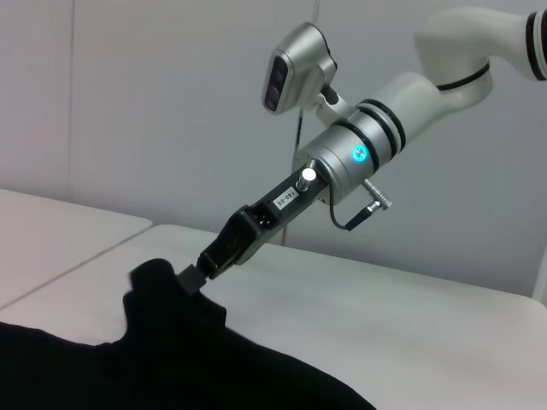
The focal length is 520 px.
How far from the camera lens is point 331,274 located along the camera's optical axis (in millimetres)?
716

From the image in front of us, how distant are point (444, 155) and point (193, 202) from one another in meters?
0.393

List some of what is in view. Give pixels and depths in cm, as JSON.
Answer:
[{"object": "table", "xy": [410, 325], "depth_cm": 59.2}]

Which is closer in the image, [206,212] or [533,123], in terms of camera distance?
[533,123]

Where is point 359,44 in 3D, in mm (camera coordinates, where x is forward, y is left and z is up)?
(746, -130, 233)

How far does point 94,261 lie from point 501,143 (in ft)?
1.867

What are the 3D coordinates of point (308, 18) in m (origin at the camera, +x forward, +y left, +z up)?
(0.754, -0.059, 0.274)

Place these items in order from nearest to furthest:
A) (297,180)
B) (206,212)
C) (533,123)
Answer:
(297,180) → (533,123) → (206,212)

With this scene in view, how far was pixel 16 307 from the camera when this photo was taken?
1.696ft

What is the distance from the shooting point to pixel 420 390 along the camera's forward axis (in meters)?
0.465

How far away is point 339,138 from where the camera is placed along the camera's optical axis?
46.2 cm

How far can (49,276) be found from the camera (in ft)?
1.949

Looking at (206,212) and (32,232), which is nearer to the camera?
(32,232)

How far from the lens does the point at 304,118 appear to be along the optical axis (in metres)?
0.785

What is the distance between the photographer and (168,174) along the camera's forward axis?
2.785 feet

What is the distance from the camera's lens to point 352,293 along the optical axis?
0.661 meters

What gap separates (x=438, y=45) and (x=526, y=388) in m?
0.327

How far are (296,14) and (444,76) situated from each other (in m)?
0.345
